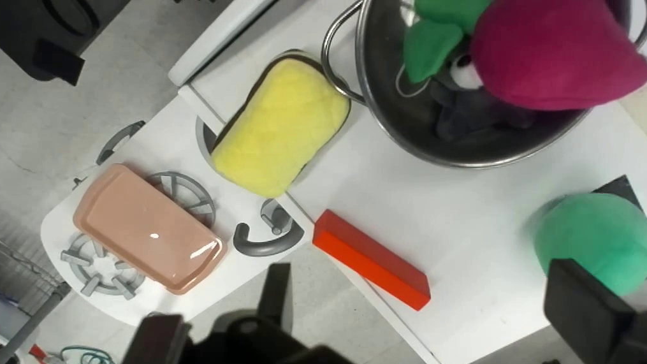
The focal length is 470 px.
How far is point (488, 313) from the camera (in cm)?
35.5
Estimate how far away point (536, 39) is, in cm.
19.6
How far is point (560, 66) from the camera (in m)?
0.20
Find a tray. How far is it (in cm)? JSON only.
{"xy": [150, 226], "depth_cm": 75.1}
